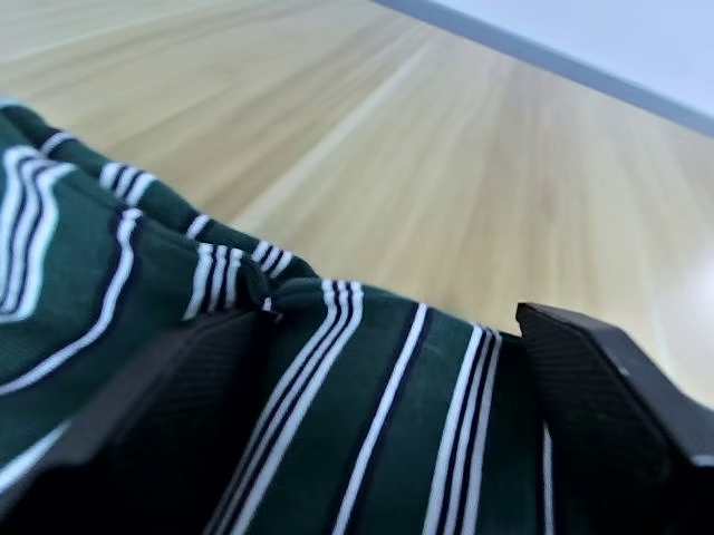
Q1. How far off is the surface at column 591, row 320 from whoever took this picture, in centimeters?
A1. 7.1cm

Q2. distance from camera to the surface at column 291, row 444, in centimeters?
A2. 7.5cm

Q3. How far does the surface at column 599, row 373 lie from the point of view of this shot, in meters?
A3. 0.063m

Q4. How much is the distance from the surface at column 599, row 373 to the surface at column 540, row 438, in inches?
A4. 1.0in

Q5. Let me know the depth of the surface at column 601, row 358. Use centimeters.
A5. 6.3cm

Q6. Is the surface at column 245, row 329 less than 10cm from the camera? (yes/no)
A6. yes

